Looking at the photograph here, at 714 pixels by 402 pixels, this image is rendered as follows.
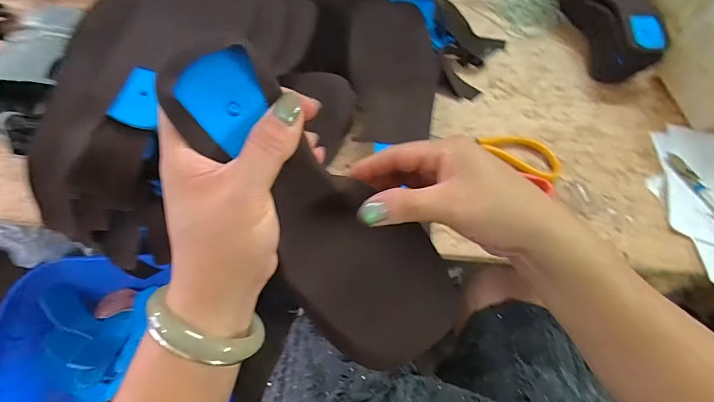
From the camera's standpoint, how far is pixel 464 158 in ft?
0.775

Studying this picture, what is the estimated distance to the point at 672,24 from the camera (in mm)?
556

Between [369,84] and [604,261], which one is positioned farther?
[369,84]

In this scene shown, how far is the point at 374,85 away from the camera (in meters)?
0.492

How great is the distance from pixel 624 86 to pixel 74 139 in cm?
68.4

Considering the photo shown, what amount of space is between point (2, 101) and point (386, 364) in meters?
0.615

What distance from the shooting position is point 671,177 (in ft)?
1.516

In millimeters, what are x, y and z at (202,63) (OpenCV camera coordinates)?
(-76, -68, 185)

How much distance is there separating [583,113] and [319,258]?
0.460 metres

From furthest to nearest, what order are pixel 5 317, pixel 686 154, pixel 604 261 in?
pixel 5 317
pixel 686 154
pixel 604 261

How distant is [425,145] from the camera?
0.831 ft

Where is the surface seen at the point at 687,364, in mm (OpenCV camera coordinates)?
(216, 107, 245)

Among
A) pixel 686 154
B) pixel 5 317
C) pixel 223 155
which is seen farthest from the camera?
pixel 5 317

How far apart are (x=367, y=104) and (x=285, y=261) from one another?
0.994ft

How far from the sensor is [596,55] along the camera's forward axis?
55.2 centimetres

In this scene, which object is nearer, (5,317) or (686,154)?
(686,154)

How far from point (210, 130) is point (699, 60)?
0.599 metres

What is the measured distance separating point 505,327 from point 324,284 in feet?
1.157

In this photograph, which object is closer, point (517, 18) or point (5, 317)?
point (517, 18)

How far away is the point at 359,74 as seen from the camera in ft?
1.629

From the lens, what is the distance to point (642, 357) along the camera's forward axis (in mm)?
254

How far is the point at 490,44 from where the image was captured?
582 millimetres

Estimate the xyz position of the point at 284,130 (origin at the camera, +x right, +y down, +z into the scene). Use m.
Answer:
(-0.038, -0.037, 0.197)
